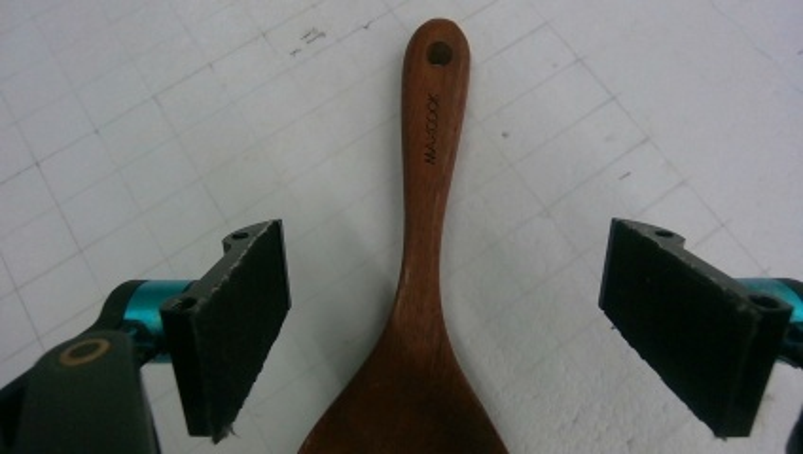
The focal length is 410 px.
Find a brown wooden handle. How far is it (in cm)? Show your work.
Position in the image: (436, 57)
Opposite edges: (403, 153), (454, 153)
Size in pixels = 454 - 403 = 51 px
Actual size ~ 1.7 cm
Distance from the camera = focal length * actual size / size in pixels = 410 * 1.7 / 51 = 13.7 cm
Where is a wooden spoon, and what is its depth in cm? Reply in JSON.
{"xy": [408, 409], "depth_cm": 12.1}
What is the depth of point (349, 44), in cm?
15.7
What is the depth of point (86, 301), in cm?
13.8
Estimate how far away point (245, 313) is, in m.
0.075
